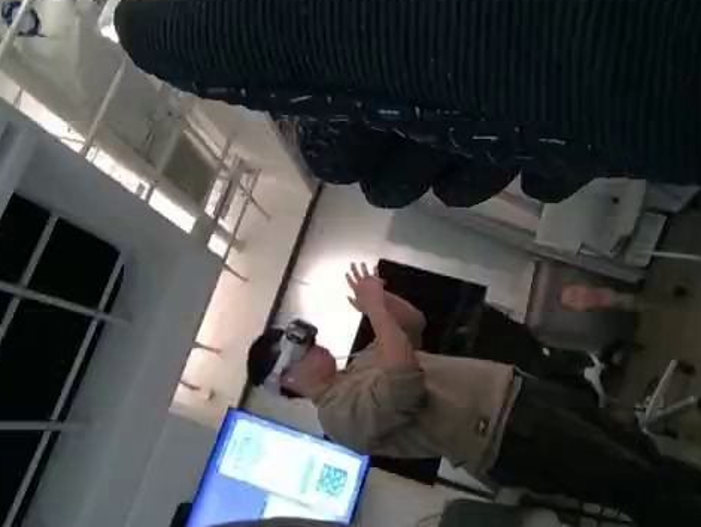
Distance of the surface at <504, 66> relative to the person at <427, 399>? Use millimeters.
Around 1429 millimeters, point to point.
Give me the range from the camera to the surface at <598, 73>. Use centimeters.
6.8 centimeters or so.
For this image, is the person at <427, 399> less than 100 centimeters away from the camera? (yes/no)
no
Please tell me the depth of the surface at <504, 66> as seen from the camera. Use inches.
I'd say 2.9 inches.
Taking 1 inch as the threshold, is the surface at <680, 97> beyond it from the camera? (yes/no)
yes
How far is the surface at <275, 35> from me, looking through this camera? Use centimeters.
It's roughly 8.6 centimeters from the lens.
